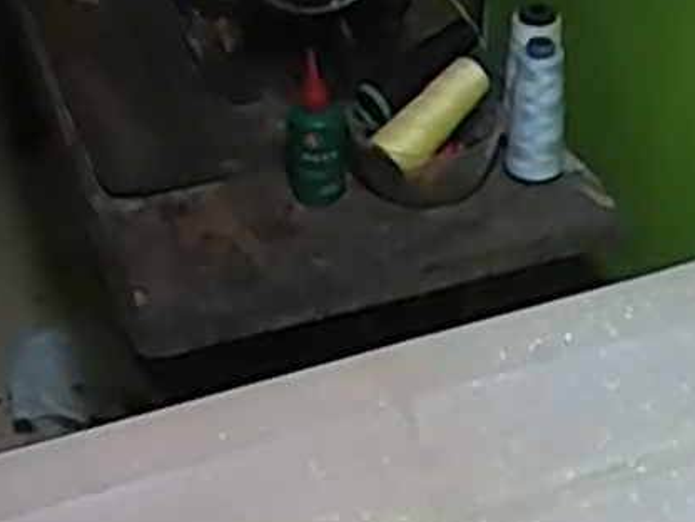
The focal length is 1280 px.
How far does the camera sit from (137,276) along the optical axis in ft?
3.17

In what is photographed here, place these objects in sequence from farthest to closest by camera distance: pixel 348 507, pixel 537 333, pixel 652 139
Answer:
1. pixel 652 139
2. pixel 537 333
3. pixel 348 507

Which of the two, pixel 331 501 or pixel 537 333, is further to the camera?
pixel 537 333

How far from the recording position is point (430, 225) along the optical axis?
997mm

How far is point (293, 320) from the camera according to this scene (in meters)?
0.94

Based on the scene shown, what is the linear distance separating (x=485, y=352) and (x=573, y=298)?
0.297 ft

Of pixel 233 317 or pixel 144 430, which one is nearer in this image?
pixel 144 430

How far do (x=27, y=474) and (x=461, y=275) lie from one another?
0.36 m

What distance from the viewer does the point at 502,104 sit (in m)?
1.05

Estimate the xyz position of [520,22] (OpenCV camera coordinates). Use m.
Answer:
(0.138, -0.188, 1.023)

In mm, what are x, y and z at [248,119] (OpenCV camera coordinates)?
(-85, -121, 1124)

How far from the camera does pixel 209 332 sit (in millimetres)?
917

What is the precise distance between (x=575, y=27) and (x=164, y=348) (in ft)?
1.43

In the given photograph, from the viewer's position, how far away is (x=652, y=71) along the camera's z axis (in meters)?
0.96

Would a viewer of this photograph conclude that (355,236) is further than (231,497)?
Yes

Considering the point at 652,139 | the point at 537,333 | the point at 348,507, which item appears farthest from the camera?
the point at 652,139

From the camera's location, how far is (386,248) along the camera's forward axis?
979mm

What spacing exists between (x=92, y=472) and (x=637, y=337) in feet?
1.21

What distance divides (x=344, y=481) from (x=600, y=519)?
0.16 meters

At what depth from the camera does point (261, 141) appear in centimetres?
108.9

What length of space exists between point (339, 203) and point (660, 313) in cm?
28.0

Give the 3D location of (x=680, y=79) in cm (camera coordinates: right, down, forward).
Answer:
(24.4, -13.3, 93.3)

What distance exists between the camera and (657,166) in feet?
3.18
